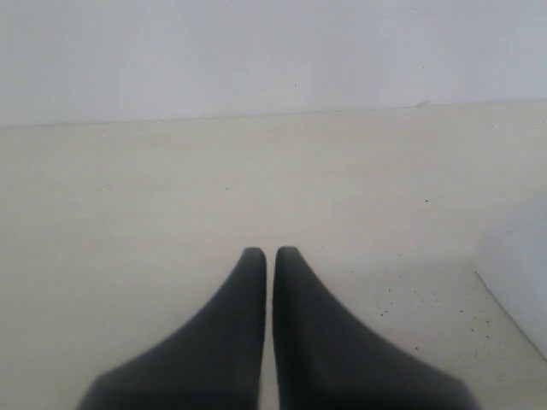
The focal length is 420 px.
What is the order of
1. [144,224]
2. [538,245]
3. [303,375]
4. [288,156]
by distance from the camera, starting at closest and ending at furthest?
1. [303,375]
2. [538,245]
3. [144,224]
4. [288,156]

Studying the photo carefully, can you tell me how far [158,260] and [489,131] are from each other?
48.0cm

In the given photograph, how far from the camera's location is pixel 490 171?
50.1cm

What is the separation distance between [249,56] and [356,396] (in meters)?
0.601

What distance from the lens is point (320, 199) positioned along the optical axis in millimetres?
460

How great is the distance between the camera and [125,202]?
0.466m

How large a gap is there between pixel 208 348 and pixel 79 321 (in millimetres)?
310

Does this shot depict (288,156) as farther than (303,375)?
Yes

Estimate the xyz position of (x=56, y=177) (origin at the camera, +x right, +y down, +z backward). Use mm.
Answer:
(-261, -10, -516)

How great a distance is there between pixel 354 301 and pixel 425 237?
0.110 meters

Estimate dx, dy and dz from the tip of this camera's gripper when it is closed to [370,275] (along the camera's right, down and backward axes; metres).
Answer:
(0.083, 0.045, -0.243)

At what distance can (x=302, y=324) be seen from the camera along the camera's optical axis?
0.248ft

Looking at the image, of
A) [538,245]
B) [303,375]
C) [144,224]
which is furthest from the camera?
[144,224]

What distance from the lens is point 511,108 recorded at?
0.665 meters

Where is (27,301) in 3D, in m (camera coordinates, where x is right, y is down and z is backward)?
(-0.200, 0.095, -0.349)

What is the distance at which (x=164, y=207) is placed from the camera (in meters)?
0.456

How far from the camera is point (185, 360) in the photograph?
6.1 centimetres

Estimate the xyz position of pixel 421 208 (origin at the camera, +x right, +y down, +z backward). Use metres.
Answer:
(0.157, 0.024, -0.442)

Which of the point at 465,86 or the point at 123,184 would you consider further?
the point at 465,86

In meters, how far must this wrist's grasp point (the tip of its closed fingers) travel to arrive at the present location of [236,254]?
0.273

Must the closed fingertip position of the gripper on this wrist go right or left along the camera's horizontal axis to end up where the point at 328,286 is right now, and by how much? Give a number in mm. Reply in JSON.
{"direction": "right", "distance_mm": 46}

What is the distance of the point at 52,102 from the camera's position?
2.064ft

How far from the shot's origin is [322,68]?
63.0 cm

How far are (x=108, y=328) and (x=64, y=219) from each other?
16.6cm

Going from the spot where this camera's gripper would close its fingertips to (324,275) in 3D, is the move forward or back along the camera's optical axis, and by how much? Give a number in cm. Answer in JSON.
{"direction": "forward", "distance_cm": 24.4}

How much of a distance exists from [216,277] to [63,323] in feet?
0.400
